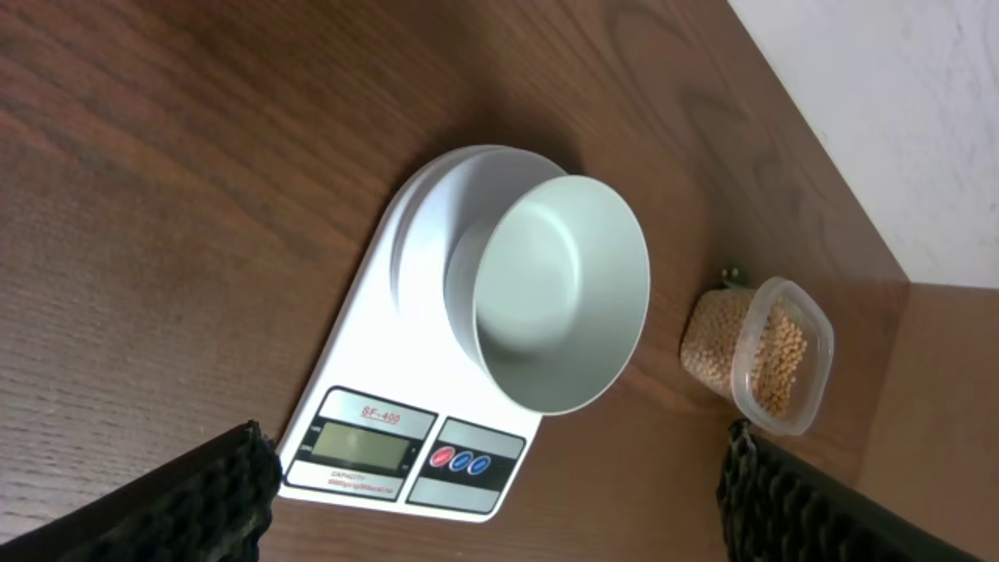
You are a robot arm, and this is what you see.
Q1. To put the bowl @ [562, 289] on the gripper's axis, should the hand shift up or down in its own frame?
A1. down

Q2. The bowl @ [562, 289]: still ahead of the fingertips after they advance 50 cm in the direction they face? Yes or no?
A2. no

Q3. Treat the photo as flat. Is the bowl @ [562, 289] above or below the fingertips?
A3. above

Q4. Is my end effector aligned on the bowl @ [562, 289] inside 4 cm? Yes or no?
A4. no

